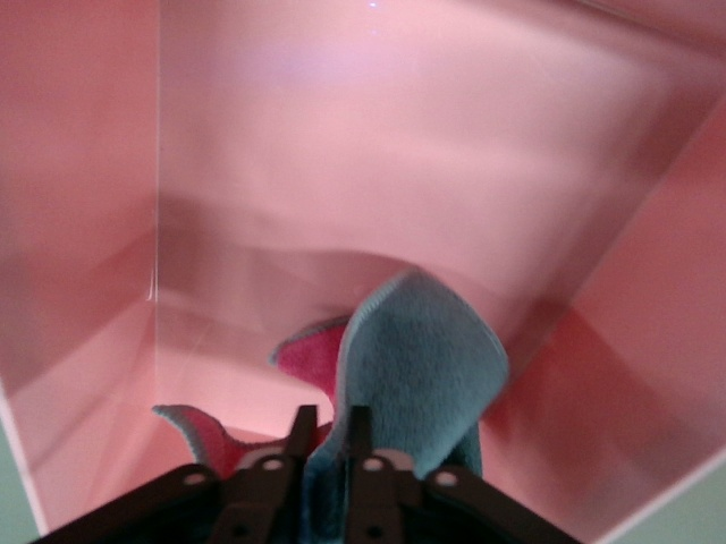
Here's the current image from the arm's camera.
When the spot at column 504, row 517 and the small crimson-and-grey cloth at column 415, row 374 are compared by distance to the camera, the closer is the spot at column 504, row 517.
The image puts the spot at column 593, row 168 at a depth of 19.1 cm.
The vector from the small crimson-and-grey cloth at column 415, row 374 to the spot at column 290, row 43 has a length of 14.3 cm.
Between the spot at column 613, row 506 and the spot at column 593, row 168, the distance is 14.3 cm.
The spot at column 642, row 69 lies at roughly 16.8 cm from the camera.
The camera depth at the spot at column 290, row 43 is 16.8 cm.
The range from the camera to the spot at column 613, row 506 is 18.1 cm.
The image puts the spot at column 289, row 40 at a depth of 16.7 cm.
